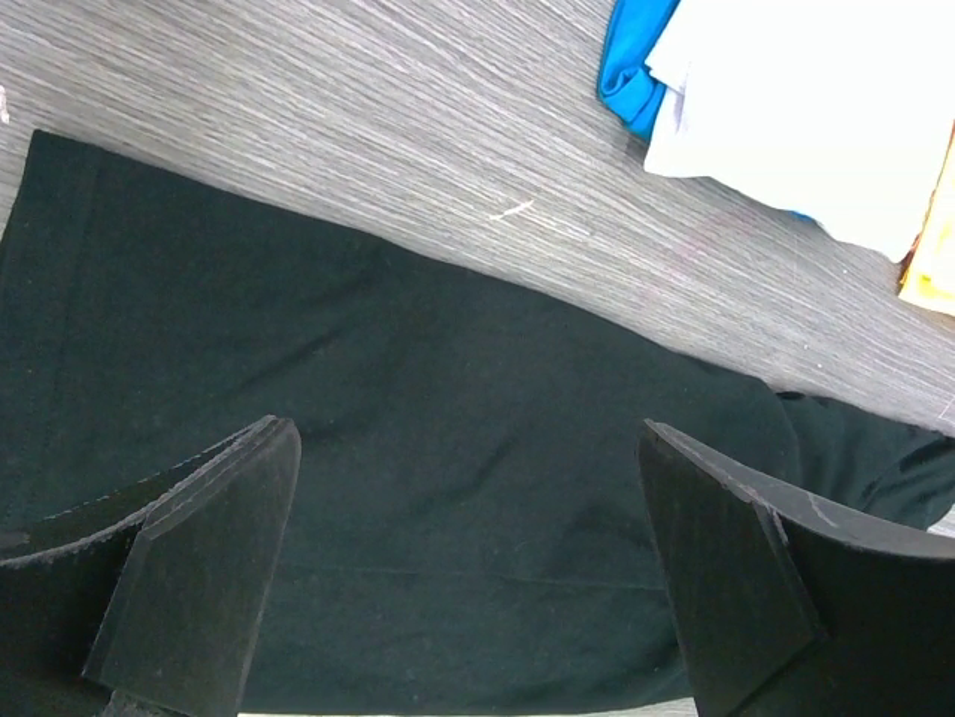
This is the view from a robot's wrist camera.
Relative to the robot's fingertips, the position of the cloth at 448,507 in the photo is lower.
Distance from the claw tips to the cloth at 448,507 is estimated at 13.5 centimetres.
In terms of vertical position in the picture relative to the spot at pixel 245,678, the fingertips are further up.
